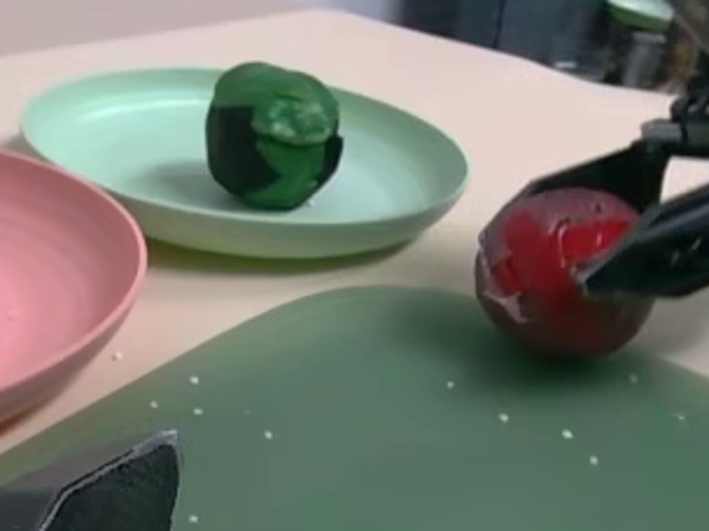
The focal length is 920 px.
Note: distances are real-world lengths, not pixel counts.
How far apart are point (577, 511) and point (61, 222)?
20.2cm

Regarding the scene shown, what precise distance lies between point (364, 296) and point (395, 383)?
58 millimetres

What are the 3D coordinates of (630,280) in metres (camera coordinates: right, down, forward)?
(0.083, 0.005, 0.273)

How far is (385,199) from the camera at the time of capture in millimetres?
421

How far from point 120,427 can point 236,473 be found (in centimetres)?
3.5

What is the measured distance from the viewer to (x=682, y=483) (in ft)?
0.81

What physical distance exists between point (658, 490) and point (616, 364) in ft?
0.22

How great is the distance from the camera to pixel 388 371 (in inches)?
11.28

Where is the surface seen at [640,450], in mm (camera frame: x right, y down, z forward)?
(84, 54, 260)

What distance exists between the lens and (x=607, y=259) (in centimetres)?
27.2

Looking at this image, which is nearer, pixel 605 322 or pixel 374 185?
pixel 605 322

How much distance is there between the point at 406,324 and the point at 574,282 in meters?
0.06

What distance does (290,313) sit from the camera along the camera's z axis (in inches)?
12.34

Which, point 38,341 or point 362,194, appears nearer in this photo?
point 38,341

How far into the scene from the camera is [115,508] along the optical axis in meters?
0.08

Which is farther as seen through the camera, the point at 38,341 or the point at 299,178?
the point at 299,178

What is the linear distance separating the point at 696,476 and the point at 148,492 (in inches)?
8.03

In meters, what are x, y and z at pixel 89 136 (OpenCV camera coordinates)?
(-0.115, -0.055, 0.419)

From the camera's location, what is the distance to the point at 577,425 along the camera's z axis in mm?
269

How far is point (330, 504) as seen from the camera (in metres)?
0.23

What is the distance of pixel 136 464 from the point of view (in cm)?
8.8
